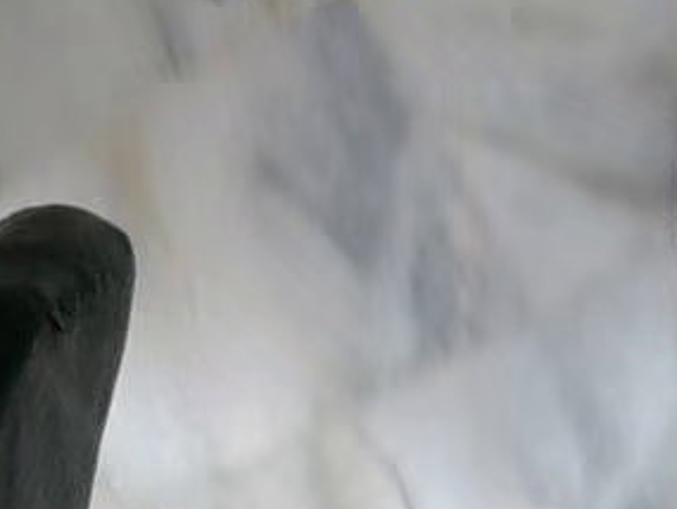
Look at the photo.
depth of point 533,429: 661 mm
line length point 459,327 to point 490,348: 25 mm
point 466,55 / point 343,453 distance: 294 mm
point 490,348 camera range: 657 mm
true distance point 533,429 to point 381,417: 106 mm
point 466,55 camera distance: 622 mm
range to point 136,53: 674 mm
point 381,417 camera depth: 686 mm
